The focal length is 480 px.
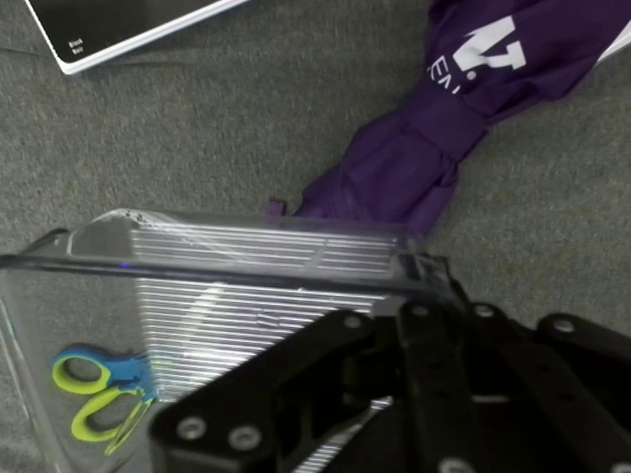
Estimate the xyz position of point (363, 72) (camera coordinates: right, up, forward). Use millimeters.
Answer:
(29, 99, 290)

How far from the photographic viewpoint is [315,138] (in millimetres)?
308

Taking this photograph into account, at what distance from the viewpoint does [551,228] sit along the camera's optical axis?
316 mm

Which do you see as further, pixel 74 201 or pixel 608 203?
pixel 74 201

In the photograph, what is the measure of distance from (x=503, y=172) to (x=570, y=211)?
5.4 centimetres

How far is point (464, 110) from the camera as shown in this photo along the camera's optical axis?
247 millimetres

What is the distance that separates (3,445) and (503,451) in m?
0.487

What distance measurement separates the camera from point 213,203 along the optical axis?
12.99 inches

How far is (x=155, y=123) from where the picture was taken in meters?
0.314

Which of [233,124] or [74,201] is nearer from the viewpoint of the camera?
[233,124]

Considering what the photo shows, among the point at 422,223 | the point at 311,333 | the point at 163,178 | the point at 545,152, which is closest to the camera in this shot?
the point at 311,333

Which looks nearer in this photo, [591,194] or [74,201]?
[591,194]

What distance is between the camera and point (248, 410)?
90mm

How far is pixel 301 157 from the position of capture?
314 mm

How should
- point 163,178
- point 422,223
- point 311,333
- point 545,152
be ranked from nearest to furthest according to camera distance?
point 311,333
point 422,223
point 545,152
point 163,178

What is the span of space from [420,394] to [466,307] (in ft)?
0.161

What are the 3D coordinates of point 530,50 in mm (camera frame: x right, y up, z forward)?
(99, 86, 217)

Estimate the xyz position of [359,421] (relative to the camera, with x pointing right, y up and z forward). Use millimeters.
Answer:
(11, -46, 120)

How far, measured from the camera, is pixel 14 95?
31.6 centimetres

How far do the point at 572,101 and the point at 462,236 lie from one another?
106 millimetres

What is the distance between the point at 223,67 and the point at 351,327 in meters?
0.228

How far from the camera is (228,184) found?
0.325 metres

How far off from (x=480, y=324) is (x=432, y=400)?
0.136 ft
